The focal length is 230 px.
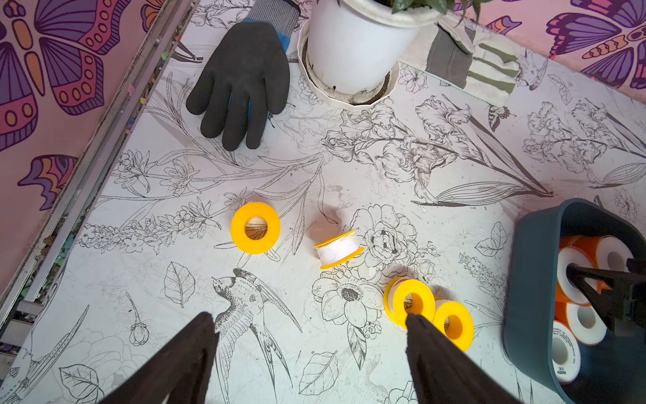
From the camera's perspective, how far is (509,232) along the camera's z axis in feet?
1.184

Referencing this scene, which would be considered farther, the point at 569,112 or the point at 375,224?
the point at 569,112

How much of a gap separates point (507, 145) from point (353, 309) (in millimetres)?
377

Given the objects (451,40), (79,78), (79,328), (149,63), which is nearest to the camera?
(79,328)

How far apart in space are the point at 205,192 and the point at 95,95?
0.687ft

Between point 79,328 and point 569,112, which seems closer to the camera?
point 79,328

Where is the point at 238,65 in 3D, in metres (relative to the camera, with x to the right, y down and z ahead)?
(-0.099, -0.166, 0.305)

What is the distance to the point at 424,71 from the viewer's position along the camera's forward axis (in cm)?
39.4

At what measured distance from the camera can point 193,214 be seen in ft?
0.942

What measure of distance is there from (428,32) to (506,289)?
0.419 m

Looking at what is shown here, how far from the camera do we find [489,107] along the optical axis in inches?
15.95

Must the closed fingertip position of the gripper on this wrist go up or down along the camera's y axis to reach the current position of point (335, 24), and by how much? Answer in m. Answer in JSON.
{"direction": "up", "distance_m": 0.233}

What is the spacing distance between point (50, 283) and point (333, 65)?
0.420 meters

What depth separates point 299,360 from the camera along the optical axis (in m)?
0.273

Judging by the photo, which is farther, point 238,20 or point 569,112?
point 569,112

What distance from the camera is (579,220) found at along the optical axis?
13.29 inches

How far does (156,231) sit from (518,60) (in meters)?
0.681

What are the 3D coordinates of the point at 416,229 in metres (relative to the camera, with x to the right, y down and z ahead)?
(0.154, 0.044, 0.334)

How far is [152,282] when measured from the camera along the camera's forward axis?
0.867 feet

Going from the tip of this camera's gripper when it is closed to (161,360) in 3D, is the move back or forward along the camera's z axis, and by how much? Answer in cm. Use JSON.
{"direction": "back", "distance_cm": 2.7}

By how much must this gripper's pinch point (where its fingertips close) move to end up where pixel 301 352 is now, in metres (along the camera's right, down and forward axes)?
(-0.013, 0.125, 0.180)

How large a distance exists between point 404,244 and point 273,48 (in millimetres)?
323

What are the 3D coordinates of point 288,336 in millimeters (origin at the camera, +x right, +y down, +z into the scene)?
(-30, 158, 277)

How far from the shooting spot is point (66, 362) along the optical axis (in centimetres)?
23.6

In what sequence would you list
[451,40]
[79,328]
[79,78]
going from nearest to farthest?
1. [79,328]
2. [79,78]
3. [451,40]

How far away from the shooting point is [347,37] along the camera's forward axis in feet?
0.858

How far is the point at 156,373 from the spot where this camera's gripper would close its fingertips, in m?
0.054
